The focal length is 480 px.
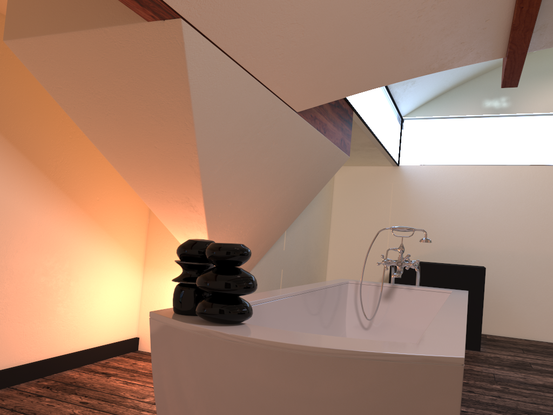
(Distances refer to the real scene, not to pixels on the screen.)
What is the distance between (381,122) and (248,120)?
9.92 ft

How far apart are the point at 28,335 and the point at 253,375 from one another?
82.6 inches

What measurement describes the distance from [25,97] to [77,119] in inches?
25.6

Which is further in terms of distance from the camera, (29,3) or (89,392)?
(89,392)

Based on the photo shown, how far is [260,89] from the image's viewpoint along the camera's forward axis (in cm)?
213

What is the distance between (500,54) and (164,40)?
2.12 metres

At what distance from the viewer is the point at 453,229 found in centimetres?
559

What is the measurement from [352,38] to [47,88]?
1.31m

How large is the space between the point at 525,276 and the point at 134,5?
511 cm

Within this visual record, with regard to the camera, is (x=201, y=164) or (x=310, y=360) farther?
(x=201, y=164)

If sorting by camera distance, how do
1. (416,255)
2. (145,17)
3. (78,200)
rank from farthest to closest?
(416,255) > (78,200) > (145,17)

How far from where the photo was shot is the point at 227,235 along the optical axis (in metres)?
3.01

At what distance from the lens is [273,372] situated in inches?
41.2

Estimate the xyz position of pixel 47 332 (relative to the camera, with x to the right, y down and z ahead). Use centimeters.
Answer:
(-133, 62, 278)

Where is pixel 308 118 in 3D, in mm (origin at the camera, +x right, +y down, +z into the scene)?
(182, -613, 2715)

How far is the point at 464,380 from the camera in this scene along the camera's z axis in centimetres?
336

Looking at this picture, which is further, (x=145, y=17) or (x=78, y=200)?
(x=78, y=200)

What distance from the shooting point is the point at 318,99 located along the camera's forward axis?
2.48m

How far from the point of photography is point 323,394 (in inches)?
40.4

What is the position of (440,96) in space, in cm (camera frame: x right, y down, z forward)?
(198, -158, 579)

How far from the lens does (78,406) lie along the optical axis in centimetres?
236

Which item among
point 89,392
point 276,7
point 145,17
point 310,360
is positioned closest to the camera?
point 310,360

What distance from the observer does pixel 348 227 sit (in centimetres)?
606
